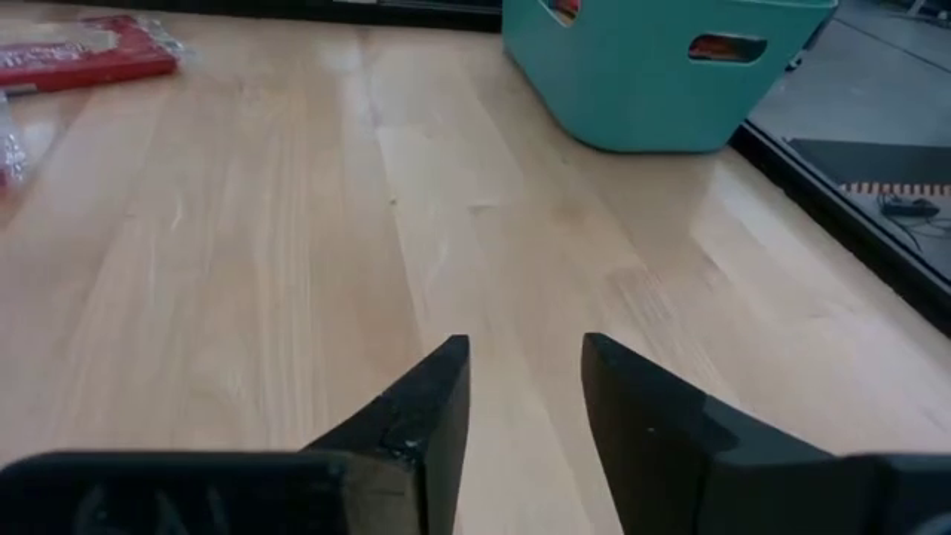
<question>I need the offset from my fingertips to the teal basket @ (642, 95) along my own left/right, up/down and forward/back axes. Answer in a sentence.</question>
<answer>Seen from the gripper's frame, the fingertips reach the teal basket by moving 101 millimeters to the right, 52 millimeters up and 252 millimeters forward.</answer>
<question>Compared with the jaws, is the red popcorn packet @ (61, 57) on the left or the right? Answer in a sentence.</question>
<answer>With respect to the fingers, the red popcorn packet @ (61, 57) is located on the left.</answer>
<question>If the hand keeps moving straight where it points, how far until the fingertips are level with the red popcorn packet @ (61, 57)? Answer in a sentence.</question>
<answer>The red popcorn packet @ (61, 57) lies ahead of the gripper tips, along the gripper axis, by 259 millimeters.</answer>
